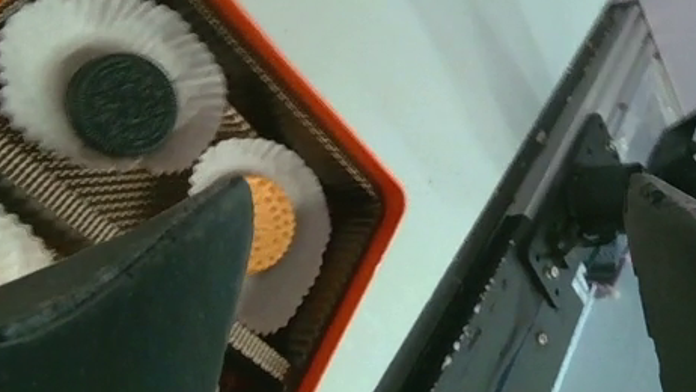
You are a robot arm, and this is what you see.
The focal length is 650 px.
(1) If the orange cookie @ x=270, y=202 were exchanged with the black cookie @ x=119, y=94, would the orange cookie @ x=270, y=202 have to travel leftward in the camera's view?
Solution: Yes
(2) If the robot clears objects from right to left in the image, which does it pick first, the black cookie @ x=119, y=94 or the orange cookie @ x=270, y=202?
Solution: The orange cookie
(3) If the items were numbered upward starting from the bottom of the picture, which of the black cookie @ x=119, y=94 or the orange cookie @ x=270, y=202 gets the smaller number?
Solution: The orange cookie
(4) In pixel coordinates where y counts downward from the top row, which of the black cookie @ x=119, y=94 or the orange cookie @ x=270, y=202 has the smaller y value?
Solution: The black cookie
